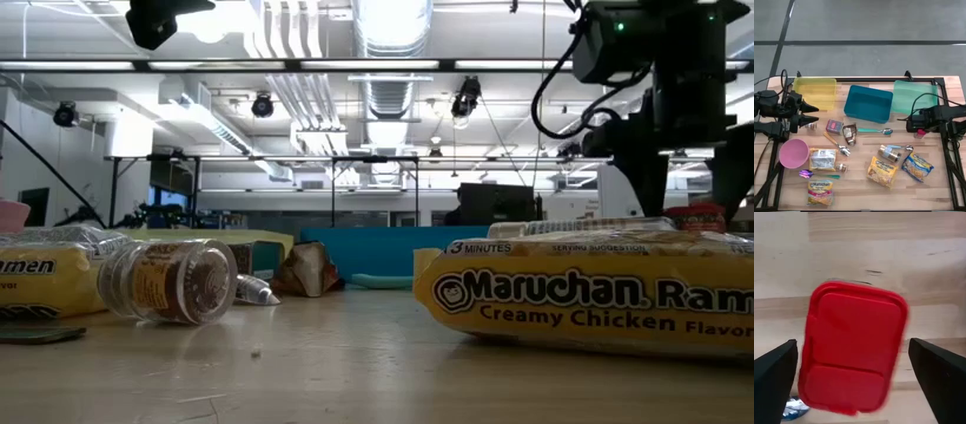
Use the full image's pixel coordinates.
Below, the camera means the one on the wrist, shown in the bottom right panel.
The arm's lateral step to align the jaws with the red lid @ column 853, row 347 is 4 mm to the left.
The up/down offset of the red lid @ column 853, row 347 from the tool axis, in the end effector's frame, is 9 mm up.
